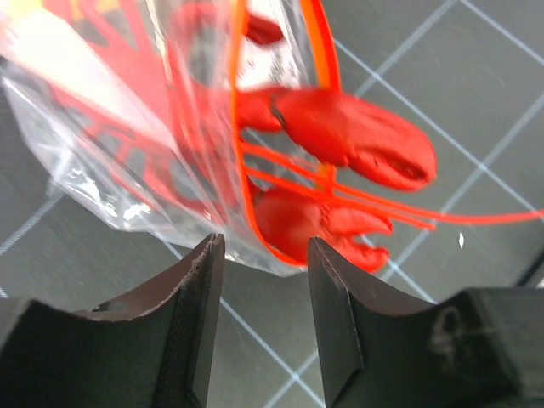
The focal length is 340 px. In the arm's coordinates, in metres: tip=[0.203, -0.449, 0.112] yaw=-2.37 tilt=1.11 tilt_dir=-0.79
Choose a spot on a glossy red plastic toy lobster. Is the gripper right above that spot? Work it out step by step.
Glossy red plastic toy lobster: at (344, 131)
Where the gripper would land: (266, 252)
Error right in the image ~ 0.037 m
Error up in the image ~ 0.053 m
Image right, in the arm's axes = (cos(yaw), sin(yaw)) = (cos(-2.37), sin(-2.37)) = (-0.717, -0.697)
Image up, in the arm's axes = (-sin(yaw), cos(yaw)) = (0.697, -0.717)
Move = error right * image right + error up * image up = 0.037 * (-0.717, -0.697) + 0.053 * (0.697, -0.717) = (0.010, -0.064) m
Goal = tip + move = (0.203, -0.449) + (0.010, -0.064) = (0.213, -0.513) m
Distance to move = sqrt(0.010**2 + (-0.064)**2) = 0.065 m
Lined up (within 0.02 m)? 0.065 >= 0.02, so no
